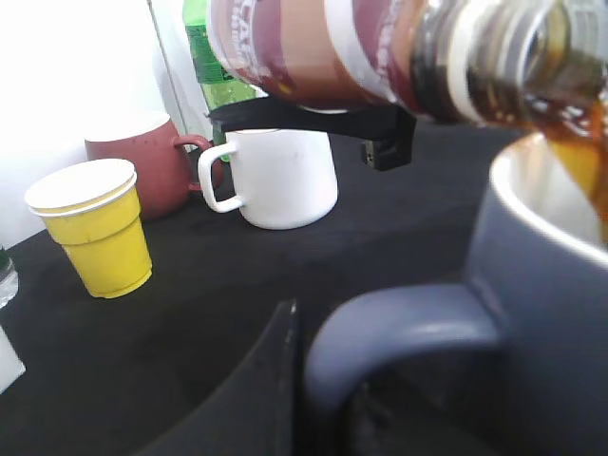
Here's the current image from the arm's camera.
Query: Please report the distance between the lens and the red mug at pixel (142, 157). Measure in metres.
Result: Approximately 0.410 m.
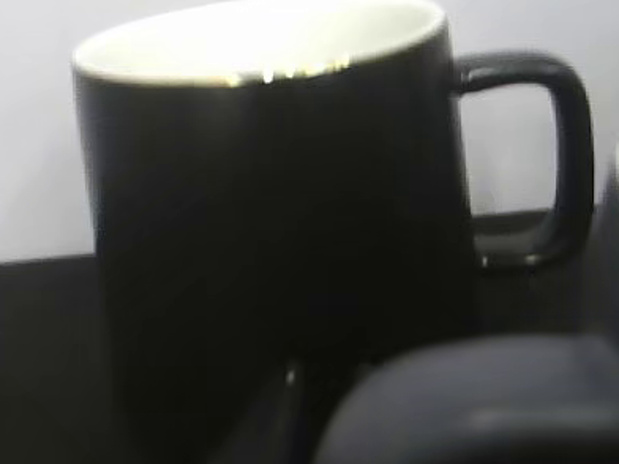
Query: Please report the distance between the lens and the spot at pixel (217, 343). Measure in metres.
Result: Approximately 0.151 m.
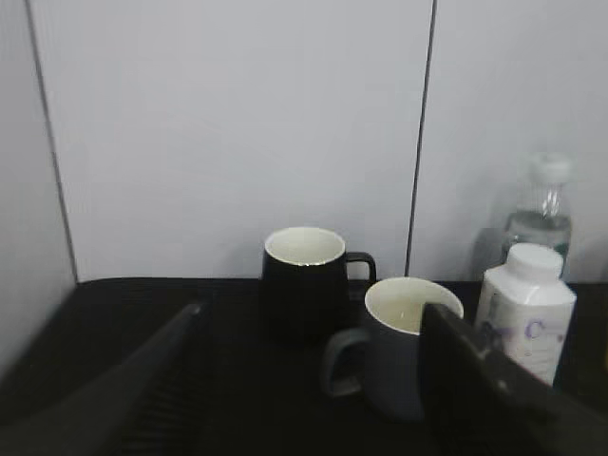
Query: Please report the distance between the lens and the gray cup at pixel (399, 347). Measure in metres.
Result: Approximately 0.340 m.
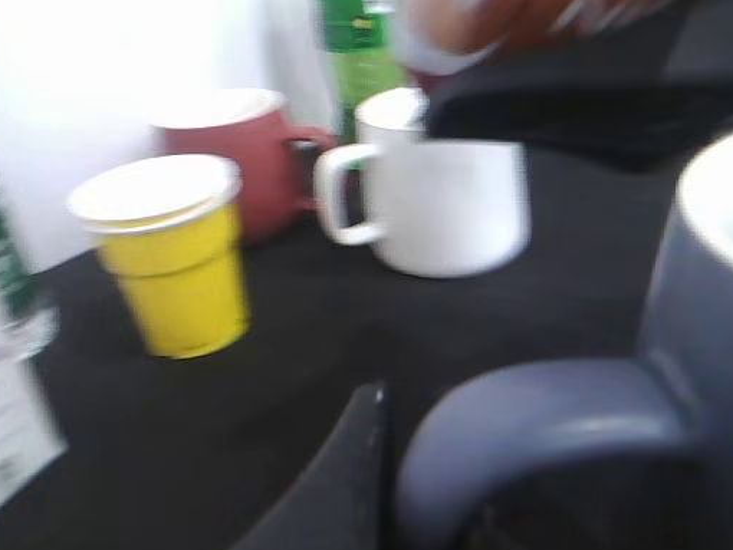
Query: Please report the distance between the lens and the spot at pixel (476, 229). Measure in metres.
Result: Approximately 0.361 m.
